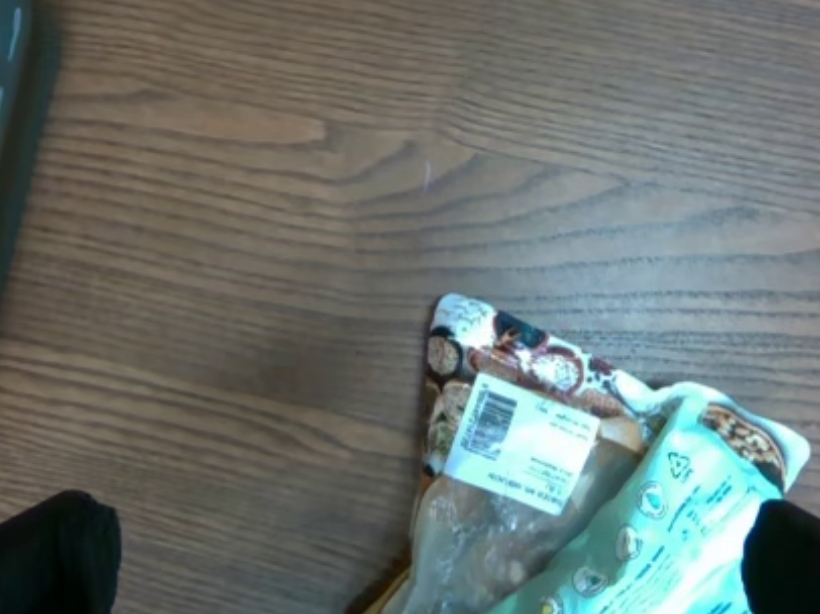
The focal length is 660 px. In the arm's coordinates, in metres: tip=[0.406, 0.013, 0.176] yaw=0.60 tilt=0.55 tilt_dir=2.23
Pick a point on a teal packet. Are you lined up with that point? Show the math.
Teal packet: at (633, 596)
Where the gripper would land: (436, 427)
Gap right in the image ~ 0.067 m
Gap up in the image ~ -0.054 m
Image right, in the arm's axes = (cos(yaw), sin(yaw)) = (cos(0.60), sin(0.60)) = (0.825, 0.565)
Image up, in the arm's axes = (-sin(yaw), cos(yaw)) = (-0.565, 0.825)
Move = gap right * image right + gap up * image up = 0.067 * (0.825, 0.565) + (-0.054) * (-0.565, 0.825) = (0.086, -0.007) m
Target = tip + move = (0.406, 0.013) + (0.086, -0.007) = (0.492, 0.006) m
Length of the move = sqrt(0.086**2 + (-0.007)**2) = 0.086 m
Lined up (within 0.02 m)? 0.086 >= 0.02, so no
